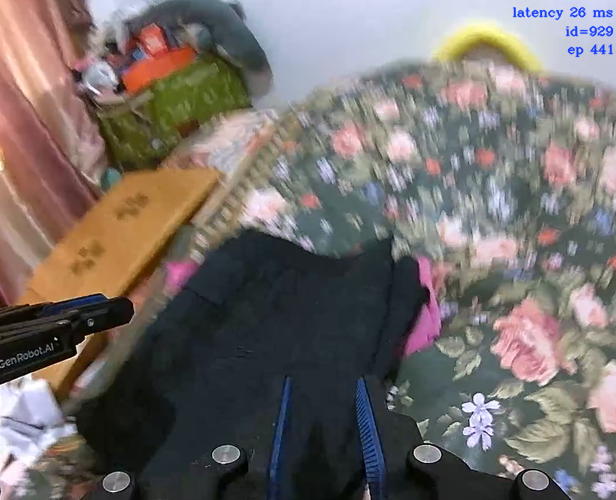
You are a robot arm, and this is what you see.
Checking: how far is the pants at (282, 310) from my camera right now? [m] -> 0.263 m
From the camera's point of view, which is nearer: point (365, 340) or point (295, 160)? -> point (365, 340)
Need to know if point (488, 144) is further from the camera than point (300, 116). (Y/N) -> N
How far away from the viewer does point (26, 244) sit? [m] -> 1.177 m
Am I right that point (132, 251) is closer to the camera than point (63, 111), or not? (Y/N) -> Y
